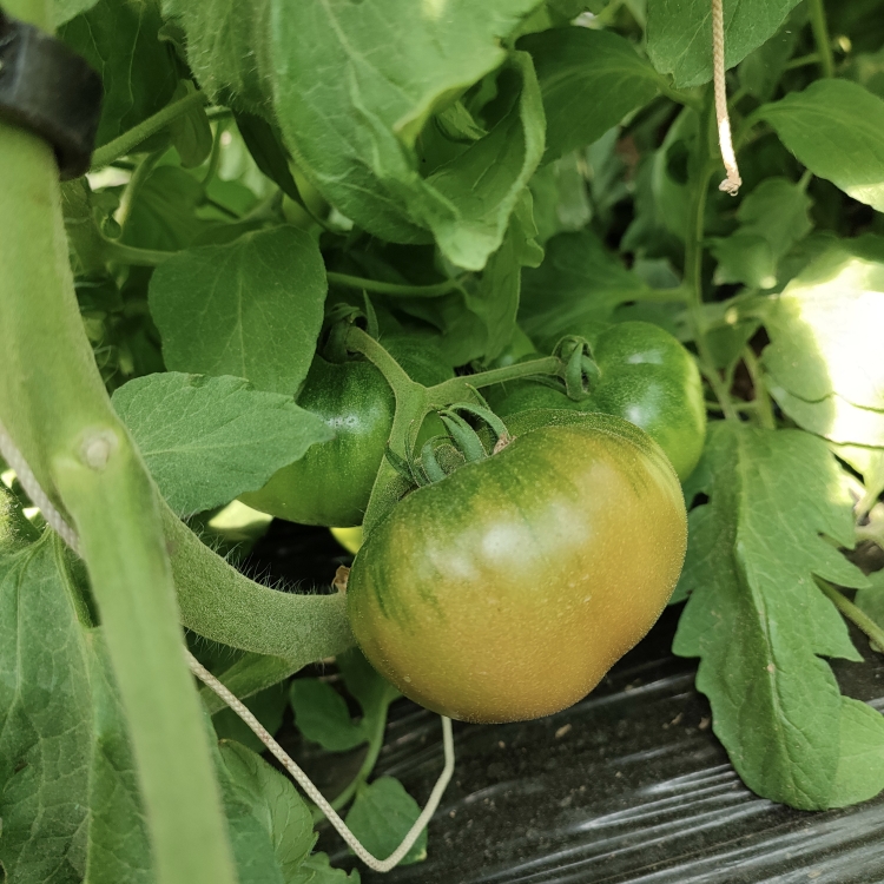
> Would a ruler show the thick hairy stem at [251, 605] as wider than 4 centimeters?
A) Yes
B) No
B
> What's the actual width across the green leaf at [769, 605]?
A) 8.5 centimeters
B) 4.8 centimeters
B
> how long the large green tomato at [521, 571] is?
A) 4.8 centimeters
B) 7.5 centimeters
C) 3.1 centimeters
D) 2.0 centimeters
B
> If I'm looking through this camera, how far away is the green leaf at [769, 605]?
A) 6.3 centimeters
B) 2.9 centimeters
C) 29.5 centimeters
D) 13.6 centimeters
C
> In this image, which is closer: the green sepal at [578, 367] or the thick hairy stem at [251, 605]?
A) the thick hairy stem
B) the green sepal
A
